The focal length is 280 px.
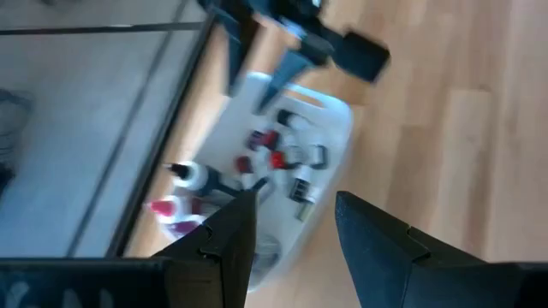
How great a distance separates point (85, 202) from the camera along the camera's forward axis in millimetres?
1711

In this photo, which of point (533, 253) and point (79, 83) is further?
point (79, 83)

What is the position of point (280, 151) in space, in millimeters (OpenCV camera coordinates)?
(5, -6, 336)

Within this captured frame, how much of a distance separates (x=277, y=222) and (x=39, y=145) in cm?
253.7

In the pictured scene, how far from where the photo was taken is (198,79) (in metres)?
0.456

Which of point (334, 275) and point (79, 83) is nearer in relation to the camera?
point (334, 275)

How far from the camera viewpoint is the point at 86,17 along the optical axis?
2603 millimetres

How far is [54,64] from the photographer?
2.486 meters

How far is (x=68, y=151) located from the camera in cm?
194.7

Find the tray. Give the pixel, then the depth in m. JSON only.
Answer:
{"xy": [256, 162], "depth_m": 0.357}

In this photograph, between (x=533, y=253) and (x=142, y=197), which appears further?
(x=142, y=197)

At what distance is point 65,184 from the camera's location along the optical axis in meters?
1.832

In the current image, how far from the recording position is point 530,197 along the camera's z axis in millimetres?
244

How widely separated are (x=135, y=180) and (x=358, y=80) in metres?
0.341

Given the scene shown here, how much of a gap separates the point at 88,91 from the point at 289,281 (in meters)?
2.439

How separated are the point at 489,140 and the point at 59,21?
145.76 inches

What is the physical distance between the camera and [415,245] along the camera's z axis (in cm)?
6.5

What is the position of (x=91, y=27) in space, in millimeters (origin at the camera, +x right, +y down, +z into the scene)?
(-1688, -1180, 2505)
